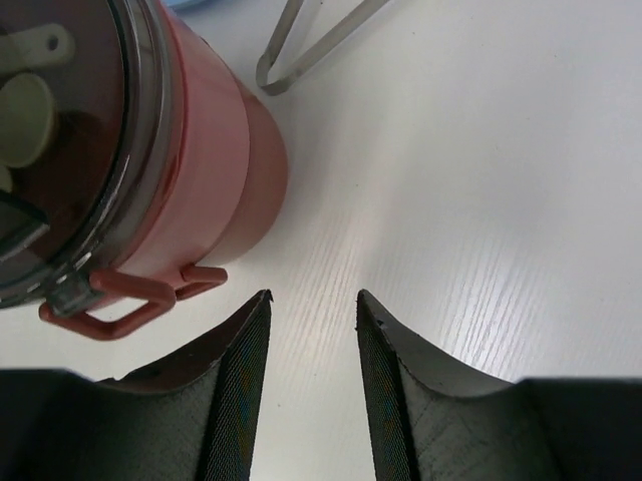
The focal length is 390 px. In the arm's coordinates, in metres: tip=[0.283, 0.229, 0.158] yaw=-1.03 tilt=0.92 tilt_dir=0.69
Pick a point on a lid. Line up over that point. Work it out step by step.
Lid: pixel (61, 54)
Where the gripper would land: (350, 277)
Gap right in the picture ≈ -0.087 m
Gap up in the picture ≈ 0.088 m
Picture right, in the arm's axes = (cos(yaw), sin(yaw)) = (cos(-1.03), sin(-1.03)) = (0.515, -0.857)
Picture up, in the arm's axes = (-sin(yaw), cos(yaw)) = (0.857, 0.515)
Move = gap right * picture right + gap up * picture up = -0.087 * (0.515, -0.857) + 0.088 * (0.857, 0.515) = (0.031, 0.120) m
Target = tip + move = (0.283, 0.229) + (0.031, 0.120) = (0.314, 0.349) m
Distance to move = sqrt(0.031^2 + 0.120^2) = 0.124 m
Lined up to begin with (within 0.02 m)? 0.124 >= 0.02, so no
